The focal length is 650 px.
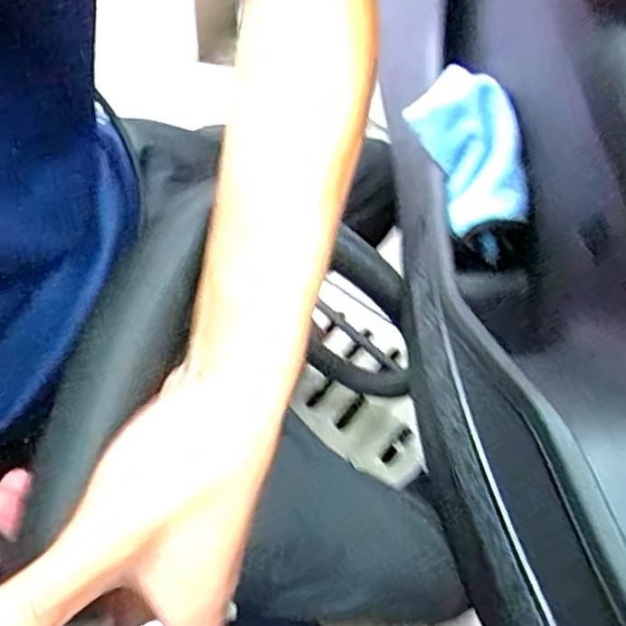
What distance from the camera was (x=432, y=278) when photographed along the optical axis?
50.2 cm

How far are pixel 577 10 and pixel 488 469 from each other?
0.339 m

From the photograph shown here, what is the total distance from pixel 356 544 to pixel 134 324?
36.5 cm

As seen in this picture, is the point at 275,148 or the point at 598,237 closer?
the point at 275,148

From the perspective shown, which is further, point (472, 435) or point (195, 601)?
point (472, 435)

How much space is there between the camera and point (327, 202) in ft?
0.933

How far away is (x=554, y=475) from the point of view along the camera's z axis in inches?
13.97

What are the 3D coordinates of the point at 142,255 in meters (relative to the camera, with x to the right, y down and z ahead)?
(-0.082, -0.027, 0.310)

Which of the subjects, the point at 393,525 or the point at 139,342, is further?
the point at 393,525

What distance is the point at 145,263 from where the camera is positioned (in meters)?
0.305

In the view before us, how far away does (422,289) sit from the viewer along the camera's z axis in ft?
1.749

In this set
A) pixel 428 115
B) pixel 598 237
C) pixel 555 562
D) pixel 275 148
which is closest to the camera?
pixel 275 148

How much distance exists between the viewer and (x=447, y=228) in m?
0.506

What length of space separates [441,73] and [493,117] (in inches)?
3.12

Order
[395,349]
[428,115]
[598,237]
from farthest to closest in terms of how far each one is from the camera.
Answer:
[395,349] > [428,115] > [598,237]

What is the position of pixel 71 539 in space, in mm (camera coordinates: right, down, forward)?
(-76, 72, 205)

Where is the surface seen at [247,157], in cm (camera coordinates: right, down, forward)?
(-3.1, -7.4, 31.0)

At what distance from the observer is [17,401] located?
344 millimetres

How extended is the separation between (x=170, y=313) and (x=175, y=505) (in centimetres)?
8.3

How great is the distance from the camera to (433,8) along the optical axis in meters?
0.602

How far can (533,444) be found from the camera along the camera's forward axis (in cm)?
37.1

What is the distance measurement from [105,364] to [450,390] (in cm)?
28.1
